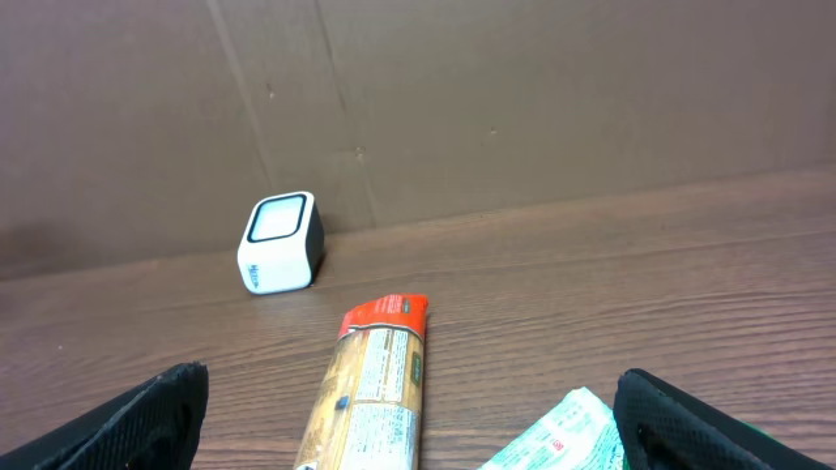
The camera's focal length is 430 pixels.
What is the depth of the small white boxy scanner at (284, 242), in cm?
54.0
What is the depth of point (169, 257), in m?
0.726
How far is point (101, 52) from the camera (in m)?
0.598
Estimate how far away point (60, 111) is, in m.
0.647
